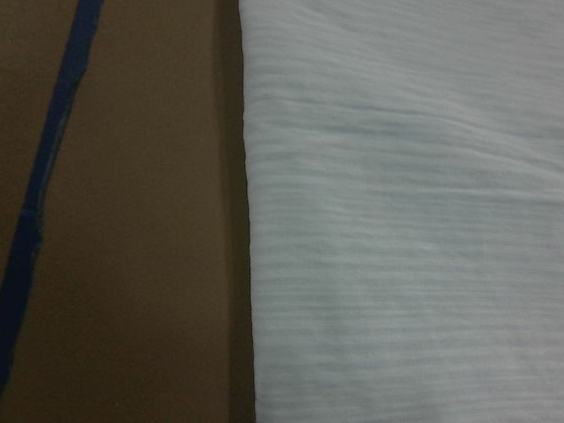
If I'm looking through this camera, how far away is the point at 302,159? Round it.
I'd estimate 7in.
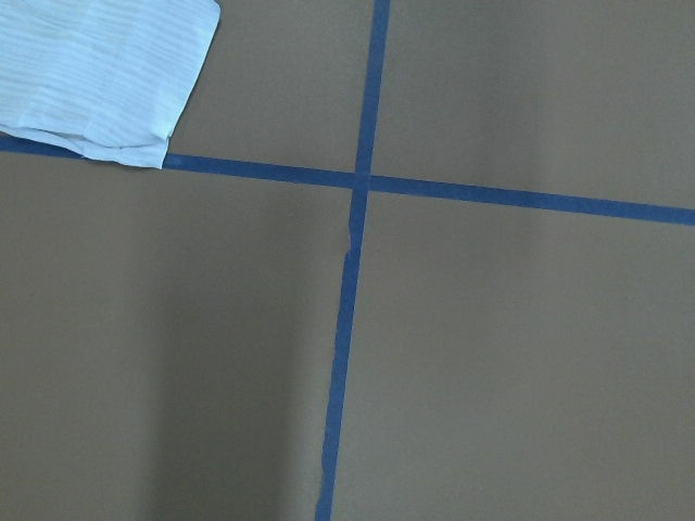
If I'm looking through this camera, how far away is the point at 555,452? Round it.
I'd estimate 12in.
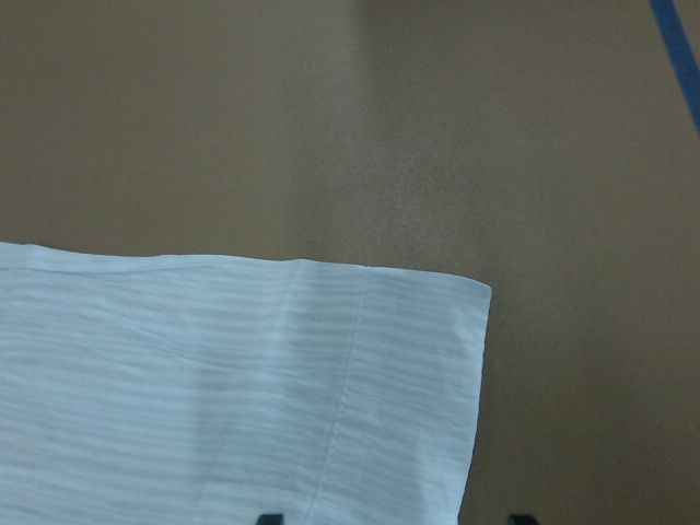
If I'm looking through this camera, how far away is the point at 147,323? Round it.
I'd estimate 8in.
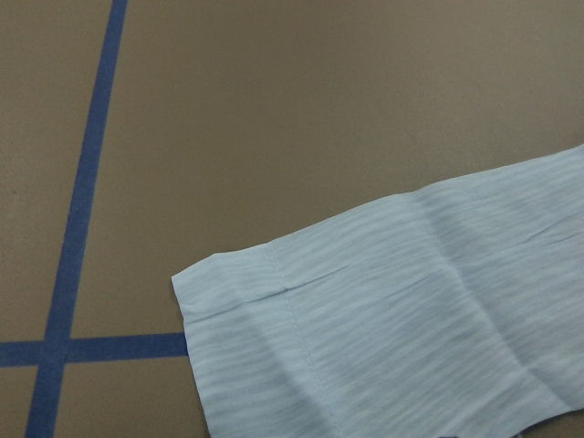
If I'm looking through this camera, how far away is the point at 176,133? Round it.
I'd estimate 9in.
